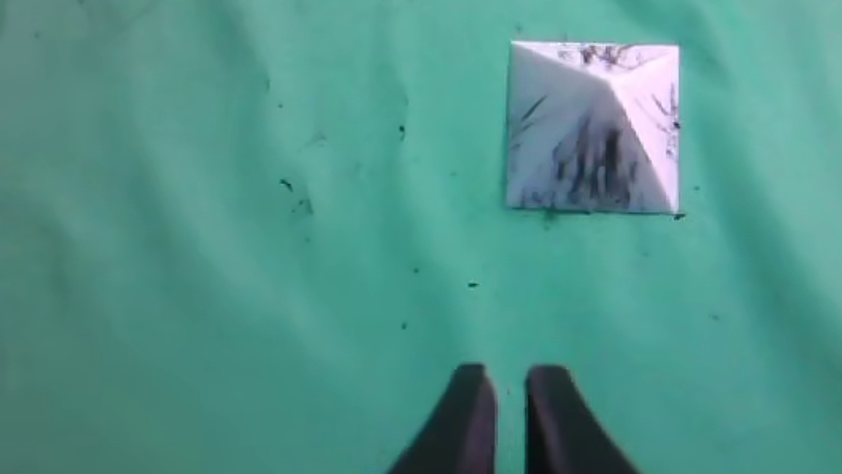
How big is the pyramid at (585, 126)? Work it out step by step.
Physical size ~ 6.1 cm
Edges: (507, 125), (677, 129)
Apparent size = sqrt((677 - 507)**2 + (129 - 125)**2) = 170 px
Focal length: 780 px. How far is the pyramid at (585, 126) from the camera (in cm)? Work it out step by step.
Distance = focal length * physical size / apparent size = 780 * 6.1 / 170 = 28.0 cm
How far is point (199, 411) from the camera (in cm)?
27.4
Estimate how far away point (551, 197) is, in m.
0.278
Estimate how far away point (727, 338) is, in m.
0.272
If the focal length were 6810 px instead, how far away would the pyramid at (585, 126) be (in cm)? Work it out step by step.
Distance = focal length * physical size / apparent size = 6810 * 6.1 / 170 = 244.4 cm
